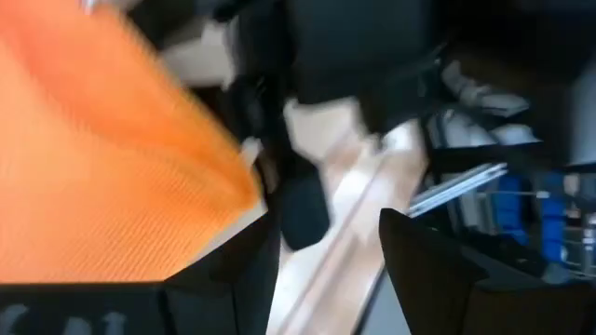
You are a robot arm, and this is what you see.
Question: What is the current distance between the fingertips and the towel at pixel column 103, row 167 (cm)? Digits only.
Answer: 9.6

